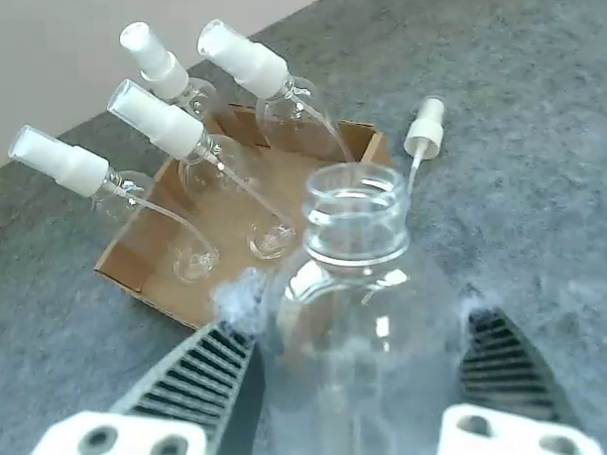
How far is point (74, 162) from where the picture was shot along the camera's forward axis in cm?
23.1

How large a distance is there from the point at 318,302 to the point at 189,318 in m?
0.217

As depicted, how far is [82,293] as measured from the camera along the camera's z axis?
35.9cm

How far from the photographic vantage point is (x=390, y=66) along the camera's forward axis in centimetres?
35.0

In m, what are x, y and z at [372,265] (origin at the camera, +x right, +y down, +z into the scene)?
(0.016, 0.009, 0.106)

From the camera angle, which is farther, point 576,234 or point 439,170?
point 439,170

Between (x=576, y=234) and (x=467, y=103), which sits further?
(x=467, y=103)

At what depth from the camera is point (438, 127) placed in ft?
0.961

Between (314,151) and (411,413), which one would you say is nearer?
(411,413)

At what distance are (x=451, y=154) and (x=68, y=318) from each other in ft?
1.021

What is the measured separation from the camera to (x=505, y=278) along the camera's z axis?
24.6 centimetres

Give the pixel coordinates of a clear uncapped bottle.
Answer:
(352, 220)

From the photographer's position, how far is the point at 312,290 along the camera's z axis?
0.111m

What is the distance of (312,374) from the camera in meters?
0.115

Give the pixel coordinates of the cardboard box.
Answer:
(133, 260)

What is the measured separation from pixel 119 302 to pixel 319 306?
0.274m

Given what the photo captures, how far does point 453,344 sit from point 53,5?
1.410 ft

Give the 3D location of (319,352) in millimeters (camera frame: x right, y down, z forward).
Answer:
(4, 31, 112)

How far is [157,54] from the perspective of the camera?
245mm
